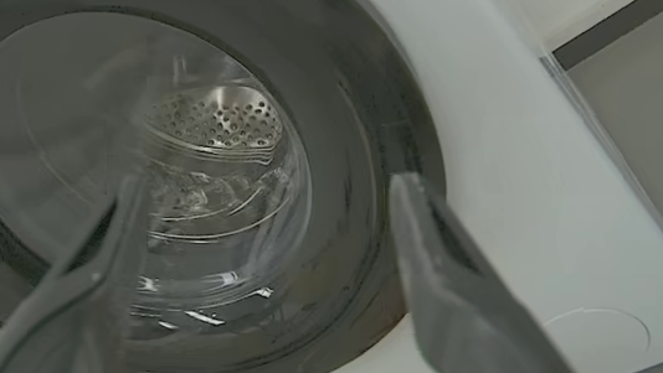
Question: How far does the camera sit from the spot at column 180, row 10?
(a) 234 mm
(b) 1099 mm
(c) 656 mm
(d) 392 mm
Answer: (d) 392 mm

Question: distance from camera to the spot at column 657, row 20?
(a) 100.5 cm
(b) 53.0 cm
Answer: (a) 100.5 cm

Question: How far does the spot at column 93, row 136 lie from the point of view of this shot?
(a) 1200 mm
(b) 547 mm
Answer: (b) 547 mm

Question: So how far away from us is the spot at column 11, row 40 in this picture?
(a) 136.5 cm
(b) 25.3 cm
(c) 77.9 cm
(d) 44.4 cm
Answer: (d) 44.4 cm

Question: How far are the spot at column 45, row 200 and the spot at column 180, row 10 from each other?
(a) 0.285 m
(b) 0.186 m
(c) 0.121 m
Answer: (a) 0.285 m

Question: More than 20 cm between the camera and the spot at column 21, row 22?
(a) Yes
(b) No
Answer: (a) Yes

